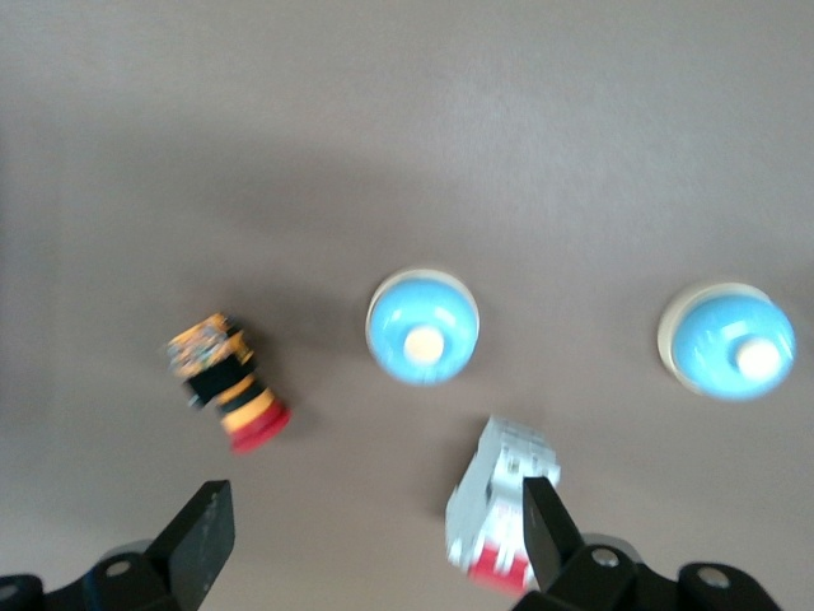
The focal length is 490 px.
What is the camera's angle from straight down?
approx. 16 deg

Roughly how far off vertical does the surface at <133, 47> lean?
approx. 90 deg

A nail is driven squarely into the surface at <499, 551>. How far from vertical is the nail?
approx. 13 deg

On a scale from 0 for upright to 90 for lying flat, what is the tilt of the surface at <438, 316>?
approx. 64 deg

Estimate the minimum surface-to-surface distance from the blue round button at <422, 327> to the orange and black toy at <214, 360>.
approx. 6.4cm

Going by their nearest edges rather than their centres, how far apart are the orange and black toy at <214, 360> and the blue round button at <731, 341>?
approx. 21.9cm

